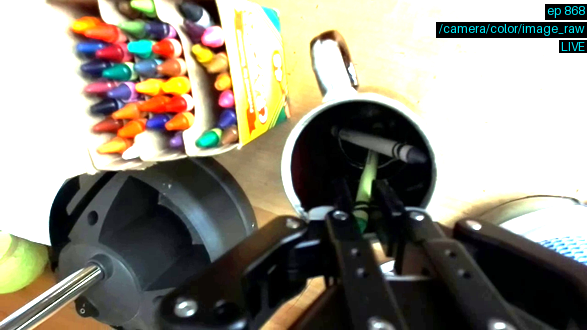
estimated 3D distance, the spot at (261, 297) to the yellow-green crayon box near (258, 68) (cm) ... 13.1
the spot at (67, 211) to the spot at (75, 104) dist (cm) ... 12.3
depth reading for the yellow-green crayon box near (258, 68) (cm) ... 19.2
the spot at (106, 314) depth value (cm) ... 23.7
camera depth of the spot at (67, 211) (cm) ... 23.5
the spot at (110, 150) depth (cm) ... 15.5
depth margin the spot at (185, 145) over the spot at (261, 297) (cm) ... 5.6
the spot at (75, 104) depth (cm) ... 14.7
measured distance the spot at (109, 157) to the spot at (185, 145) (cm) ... 3.6
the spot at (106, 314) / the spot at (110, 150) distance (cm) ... 14.7
